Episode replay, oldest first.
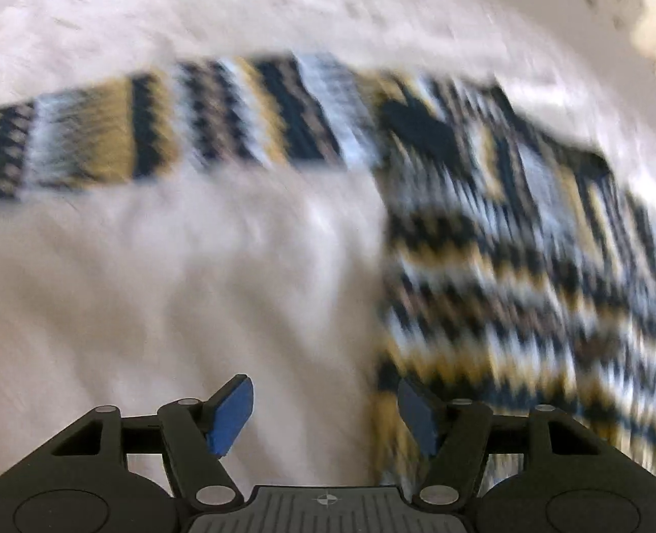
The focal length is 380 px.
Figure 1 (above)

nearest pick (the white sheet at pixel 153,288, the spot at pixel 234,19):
the white sheet at pixel 153,288
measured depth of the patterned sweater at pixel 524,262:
26 centimetres
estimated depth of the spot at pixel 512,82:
42 centimetres
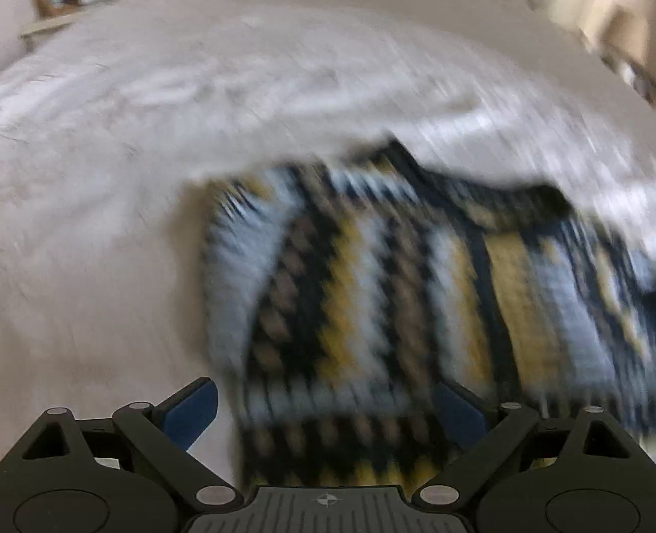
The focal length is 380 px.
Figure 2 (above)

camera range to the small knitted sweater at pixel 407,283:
23 centimetres
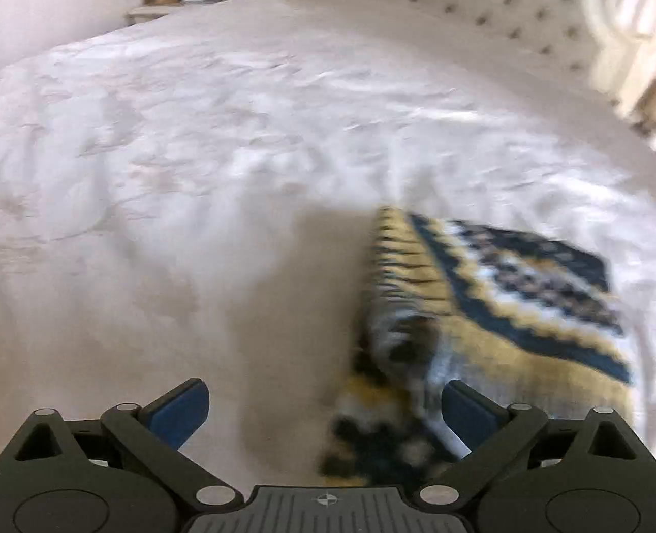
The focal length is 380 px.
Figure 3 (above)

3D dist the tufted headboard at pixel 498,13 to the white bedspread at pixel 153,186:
166 centimetres
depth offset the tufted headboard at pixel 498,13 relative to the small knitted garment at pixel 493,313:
101 centimetres
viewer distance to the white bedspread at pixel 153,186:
29 centimetres
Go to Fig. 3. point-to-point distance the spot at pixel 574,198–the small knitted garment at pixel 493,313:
37 centimetres
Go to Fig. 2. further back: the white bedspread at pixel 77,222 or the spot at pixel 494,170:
the spot at pixel 494,170
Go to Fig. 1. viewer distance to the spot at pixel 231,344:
18 centimetres
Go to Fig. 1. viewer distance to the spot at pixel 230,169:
23 centimetres
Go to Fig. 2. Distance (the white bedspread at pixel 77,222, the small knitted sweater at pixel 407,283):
23 centimetres
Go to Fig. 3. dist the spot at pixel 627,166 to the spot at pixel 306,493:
106 centimetres
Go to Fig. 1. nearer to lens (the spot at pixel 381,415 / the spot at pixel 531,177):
the spot at pixel 381,415
